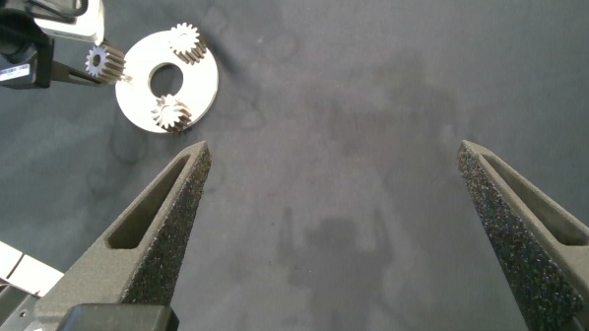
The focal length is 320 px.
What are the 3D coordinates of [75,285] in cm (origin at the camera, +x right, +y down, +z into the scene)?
(-4.7, 2.6, 7.0)

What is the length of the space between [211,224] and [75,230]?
182 mm

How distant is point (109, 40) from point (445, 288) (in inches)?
21.01

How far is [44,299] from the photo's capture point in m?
0.067

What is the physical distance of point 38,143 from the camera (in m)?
0.440

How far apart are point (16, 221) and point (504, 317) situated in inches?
24.07

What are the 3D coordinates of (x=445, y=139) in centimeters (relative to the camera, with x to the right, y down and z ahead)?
(17.9, -3.1, 37.3)

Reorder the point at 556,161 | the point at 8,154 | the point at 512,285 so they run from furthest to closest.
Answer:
the point at 8,154 > the point at 556,161 > the point at 512,285

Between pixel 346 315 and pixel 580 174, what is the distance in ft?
1.018

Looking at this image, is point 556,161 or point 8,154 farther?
point 8,154

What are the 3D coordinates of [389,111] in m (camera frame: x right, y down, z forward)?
(0.116, -0.065, 0.386)

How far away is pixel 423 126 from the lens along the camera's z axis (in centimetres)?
37.9

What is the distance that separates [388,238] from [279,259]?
0.428 feet

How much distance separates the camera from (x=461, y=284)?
35.2 centimetres

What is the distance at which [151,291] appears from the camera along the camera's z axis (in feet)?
0.260

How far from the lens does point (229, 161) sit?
0.403 metres

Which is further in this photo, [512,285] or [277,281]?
[277,281]

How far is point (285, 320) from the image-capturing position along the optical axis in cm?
37.0

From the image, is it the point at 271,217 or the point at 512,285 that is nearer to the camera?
the point at 512,285

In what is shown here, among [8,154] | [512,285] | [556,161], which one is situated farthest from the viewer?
[8,154]

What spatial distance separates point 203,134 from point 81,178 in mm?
174

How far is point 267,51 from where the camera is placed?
1.363 ft

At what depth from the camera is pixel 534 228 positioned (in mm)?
79
